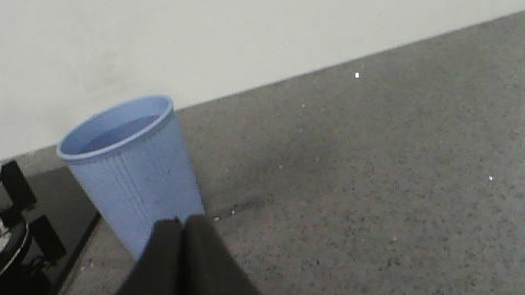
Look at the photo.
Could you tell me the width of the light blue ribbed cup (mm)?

About 70 mm.

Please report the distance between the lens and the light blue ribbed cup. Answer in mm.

About 320 mm.

